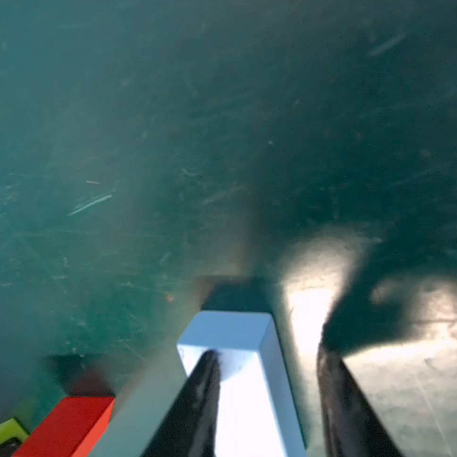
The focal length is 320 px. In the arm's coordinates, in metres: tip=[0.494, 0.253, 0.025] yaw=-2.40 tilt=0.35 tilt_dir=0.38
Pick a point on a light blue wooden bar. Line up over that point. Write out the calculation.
Light blue wooden bar: pixel (253, 410)
Going straight down, the gripper lands at: (279, 383)
Gap right in the image ~ -0.007 m
Gap up in the image ~ -0.010 m
Image right, in the arm's axes = (cos(yaw), sin(yaw)) = (cos(-2.40), sin(-2.40)) = (-0.737, -0.675)
Image up, in the arm's axes = (-sin(yaw), cos(yaw)) = (0.675, -0.737)
Move = gap right * image right + gap up * image up = -0.007 * (-0.737, -0.675) + (-0.010) * (0.675, -0.737) = (-0.002, 0.012) m
Goal = tip + move = (0.494, 0.253) + (-0.002, 0.012) = (0.492, 0.265) m
Length of the move = sqrt((-0.002)**2 + 0.012**2) = 0.012 m
Lined up before moving (within 0.02 m)? 0.012 < 0.02, so yes
